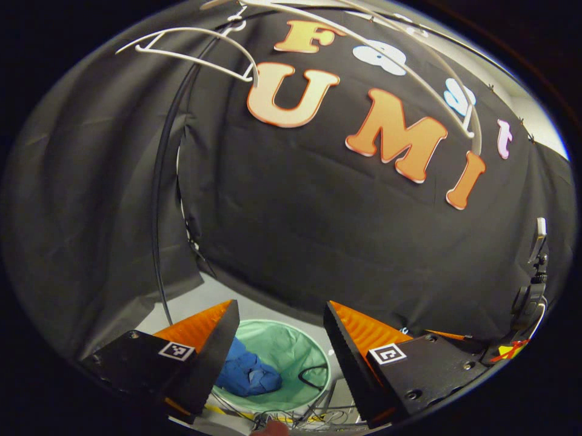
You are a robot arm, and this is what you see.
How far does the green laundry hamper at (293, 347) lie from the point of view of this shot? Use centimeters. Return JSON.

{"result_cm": 55.6}

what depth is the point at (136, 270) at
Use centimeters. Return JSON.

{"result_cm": 66.0}

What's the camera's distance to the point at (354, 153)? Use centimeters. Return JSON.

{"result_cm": 65.1}

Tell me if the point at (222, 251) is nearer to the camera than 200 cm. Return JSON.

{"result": true}

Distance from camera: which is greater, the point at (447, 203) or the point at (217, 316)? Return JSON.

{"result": "point at (447, 203)"}

